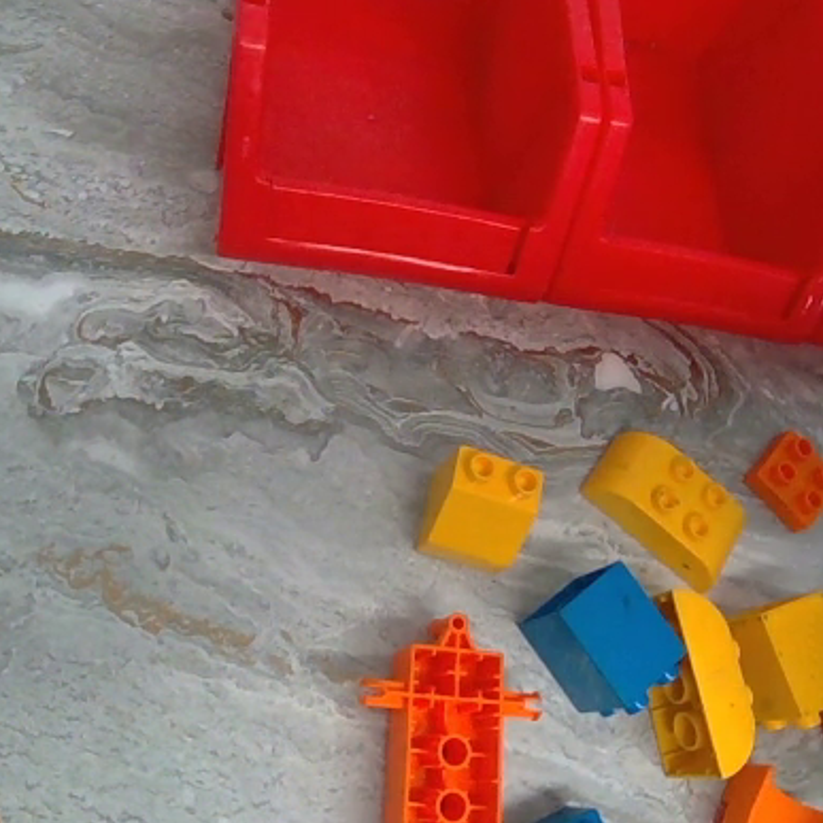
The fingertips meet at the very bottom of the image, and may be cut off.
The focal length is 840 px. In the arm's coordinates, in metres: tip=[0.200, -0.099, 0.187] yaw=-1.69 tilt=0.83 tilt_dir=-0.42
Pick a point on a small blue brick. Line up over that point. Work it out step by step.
Small blue brick: at (600, 636)
Going straight down, the gripper lands at: (228, 798)
Offset right in the image ≈ 0.114 m
Offset up in the image ≈ 0.049 m
Image right, in the arm's axes = (cos(yaw), sin(yaw)) = (cos(-1.69), sin(-1.69)) = (-0.119, -0.993)
Image up, in the arm's axes = (-sin(yaw), cos(yaw)) = (0.993, -0.119)
Move = offset right × image right + offset up × image up = 0.114 × (-0.119, -0.993) + 0.049 × (0.993, -0.119) = (0.035, -0.119) m
Target = tip + move = (0.200, -0.099) + (0.035, -0.119) = (0.235, -0.218) m
Length of the move = √(0.035² + (-0.119)²) = 0.124 m
Lined up before the move (within 0.02 m)? 0.124 ≥ 0.02, so no
